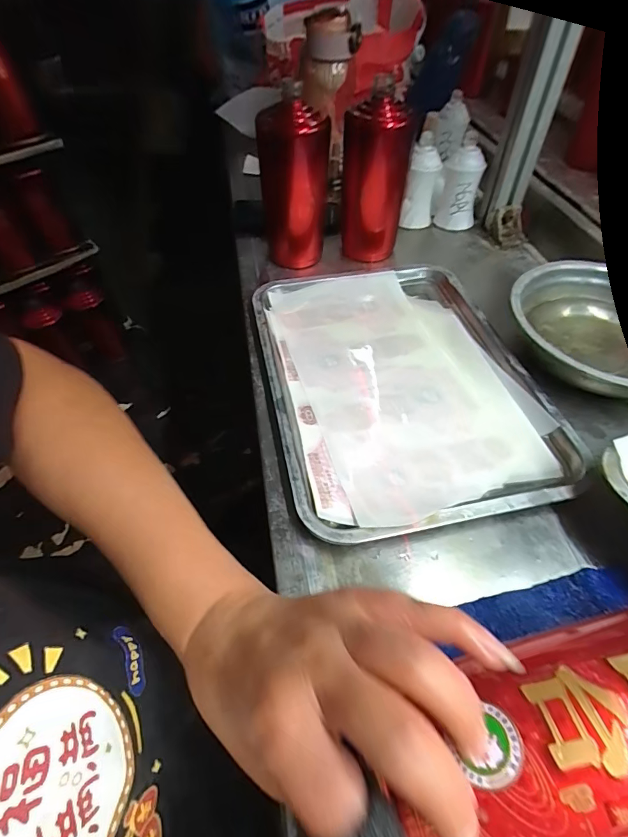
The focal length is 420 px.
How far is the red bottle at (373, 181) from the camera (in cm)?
54.1
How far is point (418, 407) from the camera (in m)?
0.422
